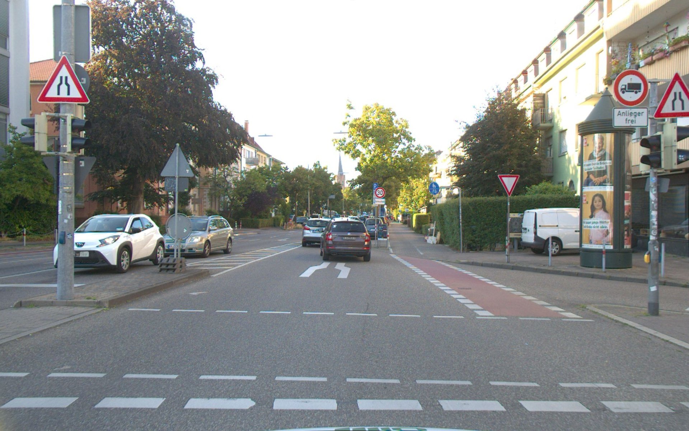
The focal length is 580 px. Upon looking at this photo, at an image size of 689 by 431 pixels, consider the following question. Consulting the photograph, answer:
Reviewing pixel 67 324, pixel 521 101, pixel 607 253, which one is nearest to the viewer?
pixel 67 324

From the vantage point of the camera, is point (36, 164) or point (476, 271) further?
point (36, 164)

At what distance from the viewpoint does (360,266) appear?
62.2ft

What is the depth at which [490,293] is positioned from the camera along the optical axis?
495 inches

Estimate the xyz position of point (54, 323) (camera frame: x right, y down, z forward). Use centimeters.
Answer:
(-410, 146, 802)

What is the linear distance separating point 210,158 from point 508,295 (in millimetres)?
34106

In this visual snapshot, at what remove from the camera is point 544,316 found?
970cm

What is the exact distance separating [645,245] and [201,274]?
18.7 m

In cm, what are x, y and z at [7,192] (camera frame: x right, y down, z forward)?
(-1880, -104, 3179)

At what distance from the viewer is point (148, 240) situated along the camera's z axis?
55.0ft

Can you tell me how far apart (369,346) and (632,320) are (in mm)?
4908

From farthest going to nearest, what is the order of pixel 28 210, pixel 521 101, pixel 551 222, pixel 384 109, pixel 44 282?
pixel 384 109, pixel 521 101, pixel 28 210, pixel 551 222, pixel 44 282

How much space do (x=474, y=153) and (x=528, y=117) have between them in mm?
8326

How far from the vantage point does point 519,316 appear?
952cm

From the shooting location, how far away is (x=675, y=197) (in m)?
21.9

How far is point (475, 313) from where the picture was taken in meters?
9.89

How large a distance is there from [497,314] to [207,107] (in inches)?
1404

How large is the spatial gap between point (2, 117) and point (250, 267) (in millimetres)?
30666

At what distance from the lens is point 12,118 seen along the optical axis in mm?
39488

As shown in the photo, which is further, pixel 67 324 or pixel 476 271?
pixel 476 271

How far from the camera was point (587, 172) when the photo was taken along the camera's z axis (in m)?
18.5

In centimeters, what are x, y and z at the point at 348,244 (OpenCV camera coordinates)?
(-7, 107, 1993)

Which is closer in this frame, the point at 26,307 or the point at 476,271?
the point at 26,307
